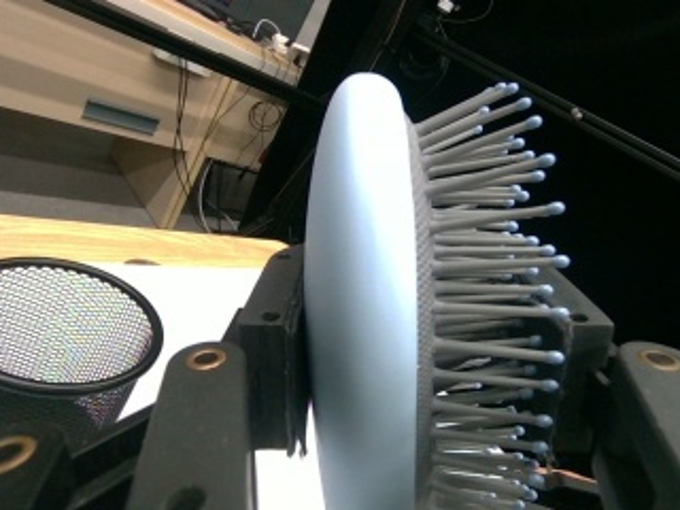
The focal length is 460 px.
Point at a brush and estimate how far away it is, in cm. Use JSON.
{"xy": [438, 332], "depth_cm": 8.5}
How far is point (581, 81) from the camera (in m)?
1.12
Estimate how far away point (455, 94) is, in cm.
136.8
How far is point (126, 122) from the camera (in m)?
1.39
